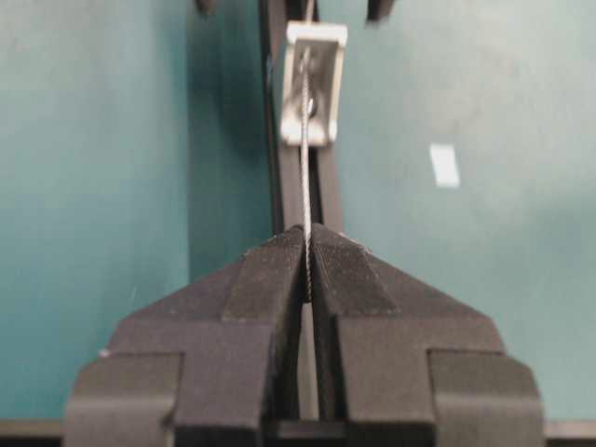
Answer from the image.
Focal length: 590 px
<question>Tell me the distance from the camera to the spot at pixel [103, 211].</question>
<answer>Approximately 21.1cm.</answer>
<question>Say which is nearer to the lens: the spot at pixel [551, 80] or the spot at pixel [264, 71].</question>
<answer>The spot at pixel [264, 71].</answer>
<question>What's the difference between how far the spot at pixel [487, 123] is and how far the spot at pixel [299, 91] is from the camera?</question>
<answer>Approximately 6.6cm.</answer>
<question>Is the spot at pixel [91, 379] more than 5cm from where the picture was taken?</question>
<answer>Yes.</answer>
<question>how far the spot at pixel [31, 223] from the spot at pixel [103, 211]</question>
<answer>Approximately 2.4cm.</answer>
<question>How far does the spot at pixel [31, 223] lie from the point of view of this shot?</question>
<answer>Approximately 20.4cm.</answer>
